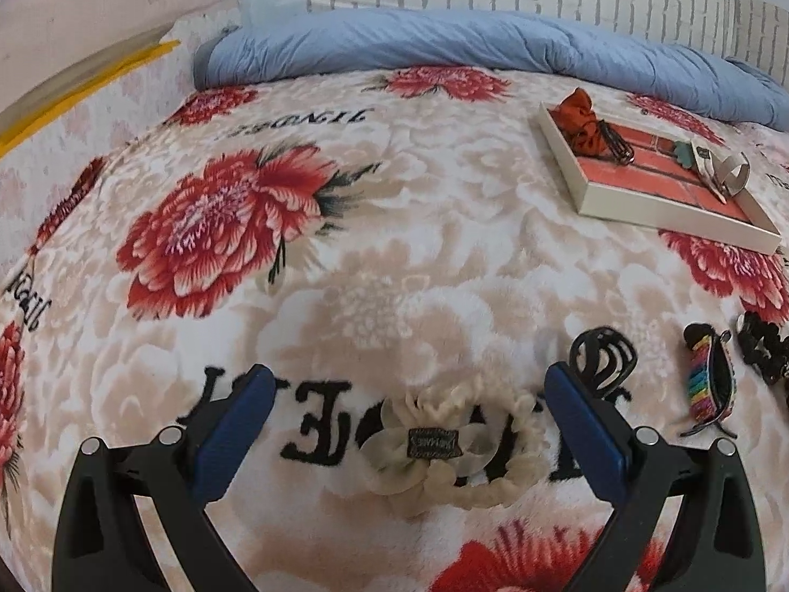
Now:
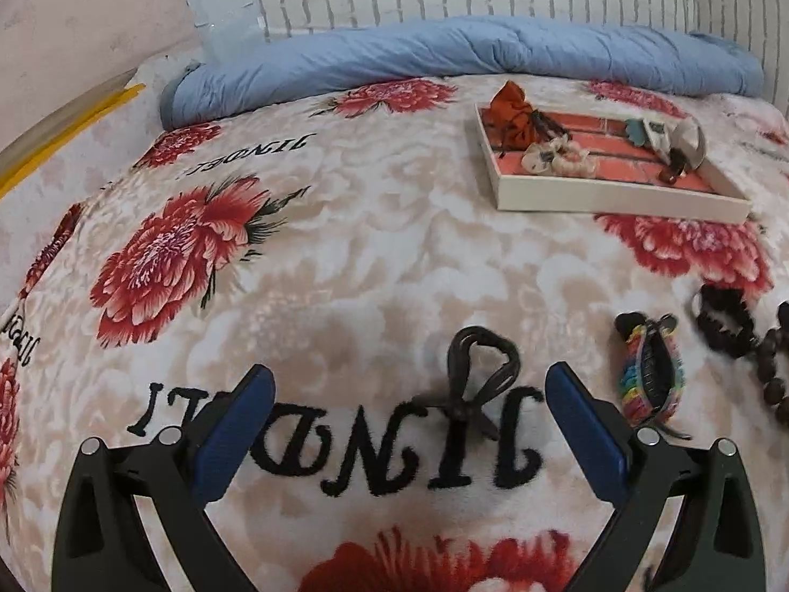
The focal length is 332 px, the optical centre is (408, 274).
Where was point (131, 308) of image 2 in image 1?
[172, 276]
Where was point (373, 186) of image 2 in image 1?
[452, 171]
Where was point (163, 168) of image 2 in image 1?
[197, 127]
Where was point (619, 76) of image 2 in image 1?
[660, 92]
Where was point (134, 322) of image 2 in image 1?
[177, 292]
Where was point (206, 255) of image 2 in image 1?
[270, 224]
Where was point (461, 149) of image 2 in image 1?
[532, 147]
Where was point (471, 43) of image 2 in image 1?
[525, 39]
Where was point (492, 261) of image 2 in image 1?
[581, 264]
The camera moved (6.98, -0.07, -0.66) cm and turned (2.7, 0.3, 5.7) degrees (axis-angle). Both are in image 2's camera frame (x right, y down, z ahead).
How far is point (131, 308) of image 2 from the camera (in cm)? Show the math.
Same point in image 1: (172, 276)
Lens distortion: too large to triangulate
Depth: about 24.5 cm
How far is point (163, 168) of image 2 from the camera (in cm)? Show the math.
Same point in image 1: (197, 127)
Lens distortion: too large to triangulate
Depth: about 54.3 cm
